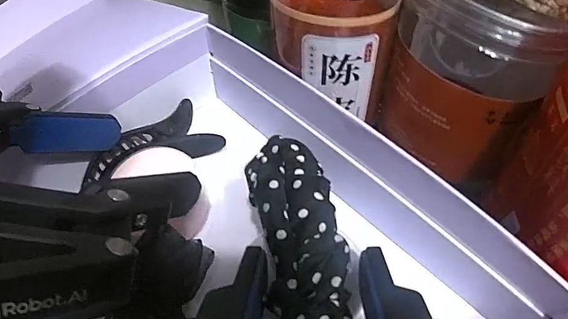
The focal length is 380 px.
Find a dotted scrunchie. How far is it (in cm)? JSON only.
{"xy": [289, 189], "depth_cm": 13.0}
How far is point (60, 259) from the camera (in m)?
0.069
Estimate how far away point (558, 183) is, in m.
0.109
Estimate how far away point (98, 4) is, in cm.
29.7
